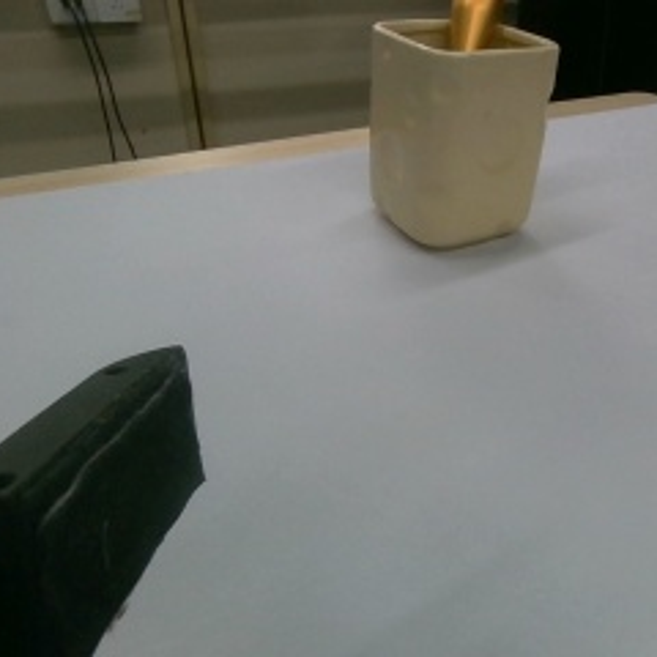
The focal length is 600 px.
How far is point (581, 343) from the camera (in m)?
0.281
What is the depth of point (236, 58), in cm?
140.4
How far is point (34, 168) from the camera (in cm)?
126.3
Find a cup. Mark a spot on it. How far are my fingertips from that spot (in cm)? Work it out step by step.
Where the fingertips would meet: pixel (467, 367), depth: about 11.4 cm
Cup: pixel (458, 102), depth: about 28.9 cm
Ahead = object depth - fingertip depth = 28.9 - 11.4 = 17.5 cm
Right of the fingertips: about 1.0 cm
Down from the fingertips: about -11.7 cm
Straight-line distance = sqrt(ahead^2 + right^2 + down^2) = sqrt(17.5^2 + 1.0^2 + (-11.7)^2) = 21.1 cm
